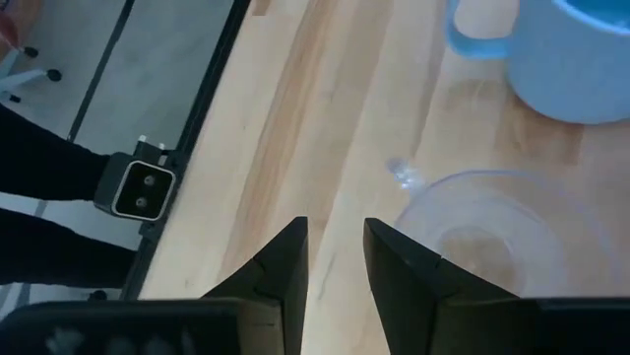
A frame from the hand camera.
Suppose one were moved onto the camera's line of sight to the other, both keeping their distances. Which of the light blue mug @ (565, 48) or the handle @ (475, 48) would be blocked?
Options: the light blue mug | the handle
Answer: the handle
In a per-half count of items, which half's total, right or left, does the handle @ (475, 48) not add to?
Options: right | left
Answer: left
